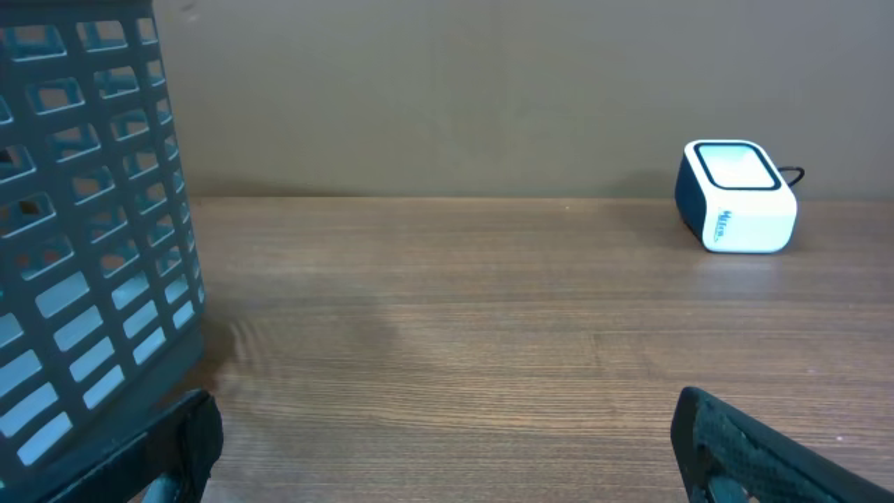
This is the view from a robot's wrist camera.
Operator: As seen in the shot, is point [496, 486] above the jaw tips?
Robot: no
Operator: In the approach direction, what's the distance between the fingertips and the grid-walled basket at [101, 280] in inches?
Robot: 5.7
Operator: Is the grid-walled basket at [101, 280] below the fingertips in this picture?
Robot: no
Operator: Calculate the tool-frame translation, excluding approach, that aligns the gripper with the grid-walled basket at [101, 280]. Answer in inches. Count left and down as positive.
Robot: +7.5, +2.0
